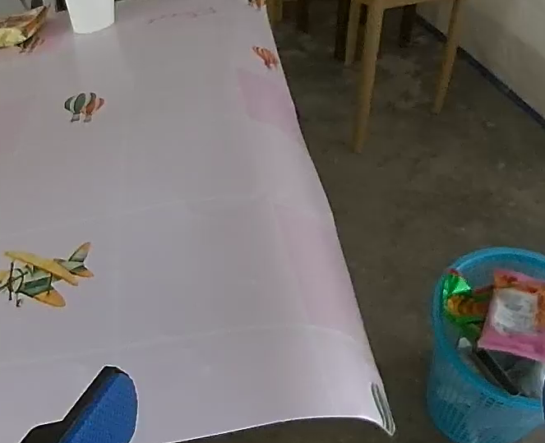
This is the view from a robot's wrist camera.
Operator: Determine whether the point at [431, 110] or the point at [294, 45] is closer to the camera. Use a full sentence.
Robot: Looking at the point at [431, 110] and the point at [294, 45], the camera sits closer to the point at [431, 110].
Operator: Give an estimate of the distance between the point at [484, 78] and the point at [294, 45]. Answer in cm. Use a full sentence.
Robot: The 3D distance between the point at [484, 78] and the point at [294, 45] comes to 63cm.
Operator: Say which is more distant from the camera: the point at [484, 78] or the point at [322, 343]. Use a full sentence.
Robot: Of the two, the point at [484, 78] and the point at [322, 343], the farther is the point at [484, 78].
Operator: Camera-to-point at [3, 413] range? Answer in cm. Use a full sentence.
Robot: The point at [3, 413] has a depth from the camera of 21cm.
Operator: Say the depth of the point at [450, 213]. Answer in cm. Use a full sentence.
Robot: Judging by eye, the point at [450, 213] is 100cm from the camera.
